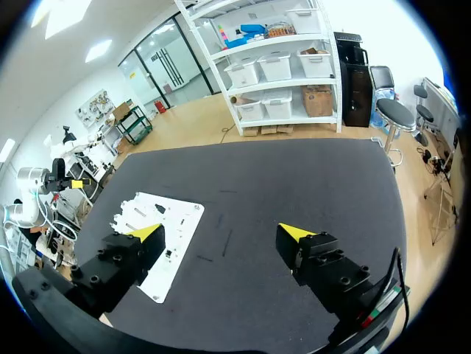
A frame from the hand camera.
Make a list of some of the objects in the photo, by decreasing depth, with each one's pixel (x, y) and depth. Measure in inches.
1. cardboard box: [124, 146], 119.6 in
2. cardboard box: [120, 111], 96.2 in
3. cardboard box: [253, 131], 62.9 in
4. cardboard box: [266, 129], 60.6 in
5. cardboard box: [282, 128], 56.8 in
6. white plastic bin: [255, 110], 55.6 in
7. white plastic bin: [277, 102], 49.1 in
8. white plastic bin: [243, 73], 45.1 in
9. cardboard box: [317, 99], 43.2 in
10. white metal shelf: [299, 79], 39.8 in
11. white plastic bin: [275, 66], 39.6 in
12. white plastic bin: [314, 65], 33.4 in
13. white perforated board: [179, 219], 13.9 in

